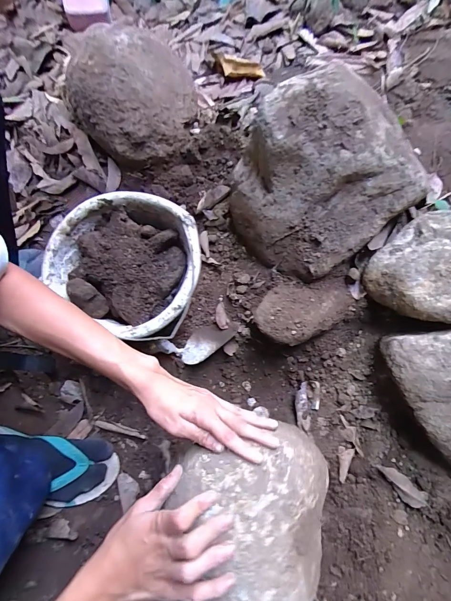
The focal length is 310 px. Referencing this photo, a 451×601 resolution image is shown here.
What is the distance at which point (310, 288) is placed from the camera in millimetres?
550

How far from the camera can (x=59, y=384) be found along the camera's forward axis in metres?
0.578

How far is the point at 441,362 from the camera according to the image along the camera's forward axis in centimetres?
43.3

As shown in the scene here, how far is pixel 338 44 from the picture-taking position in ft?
2.642

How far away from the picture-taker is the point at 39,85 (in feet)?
2.557

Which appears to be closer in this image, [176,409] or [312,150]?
[176,409]

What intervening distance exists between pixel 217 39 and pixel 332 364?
887mm

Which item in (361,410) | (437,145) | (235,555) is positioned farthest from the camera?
(437,145)

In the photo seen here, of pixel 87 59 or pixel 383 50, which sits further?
pixel 383 50

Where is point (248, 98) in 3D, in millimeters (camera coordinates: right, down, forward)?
(55, -488, 751)

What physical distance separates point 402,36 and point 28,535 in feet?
4.377

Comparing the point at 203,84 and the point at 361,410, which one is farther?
the point at 203,84

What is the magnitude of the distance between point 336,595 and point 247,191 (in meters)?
0.664

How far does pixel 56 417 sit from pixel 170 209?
0.428 m

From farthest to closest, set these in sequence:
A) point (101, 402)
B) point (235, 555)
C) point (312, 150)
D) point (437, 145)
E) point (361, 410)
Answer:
1. point (437, 145)
2. point (101, 402)
3. point (361, 410)
4. point (312, 150)
5. point (235, 555)

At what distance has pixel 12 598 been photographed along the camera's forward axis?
418 millimetres

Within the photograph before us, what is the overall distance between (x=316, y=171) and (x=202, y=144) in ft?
1.089

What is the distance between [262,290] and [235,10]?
81.5cm

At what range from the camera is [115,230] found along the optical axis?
1.725 feet

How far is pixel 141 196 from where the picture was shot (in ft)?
1.692

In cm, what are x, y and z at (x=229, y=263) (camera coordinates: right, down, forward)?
(0.8, -7.8, 65.7)

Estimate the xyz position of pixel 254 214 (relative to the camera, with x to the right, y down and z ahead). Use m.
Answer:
(0.053, -0.159, 0.571)

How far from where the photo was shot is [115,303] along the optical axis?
0.508m
